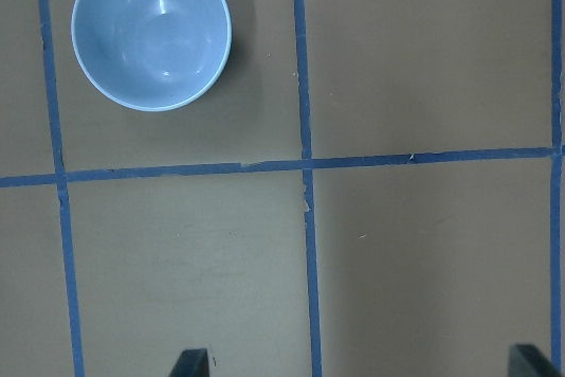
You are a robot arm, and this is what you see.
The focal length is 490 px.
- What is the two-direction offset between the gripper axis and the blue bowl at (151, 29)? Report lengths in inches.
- Left: 6.6 in / up: 6.5 in.
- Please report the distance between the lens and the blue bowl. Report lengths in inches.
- 18.0 in.
